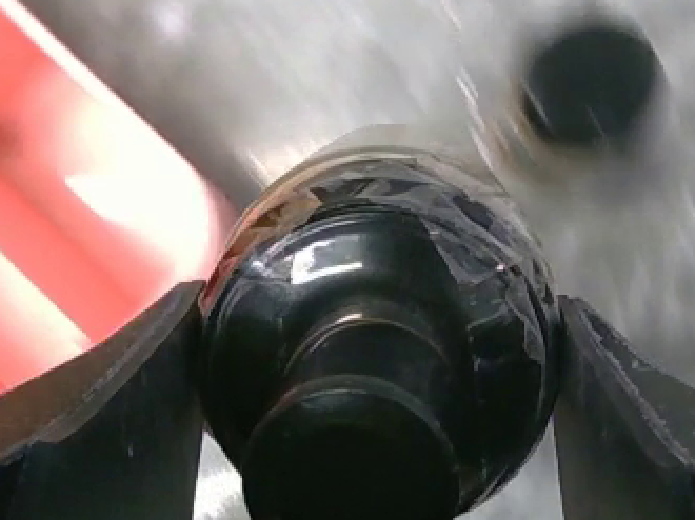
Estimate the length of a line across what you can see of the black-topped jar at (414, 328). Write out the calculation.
Real size ≈ 5.8 cm
Opposite edges: (224, 447), (536, 252)
Size in the image = √((536 − 224)² + (447 − 252)²) = 368 px
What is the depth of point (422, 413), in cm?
9.6
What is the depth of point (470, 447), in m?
0.12
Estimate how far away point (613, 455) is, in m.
0.10
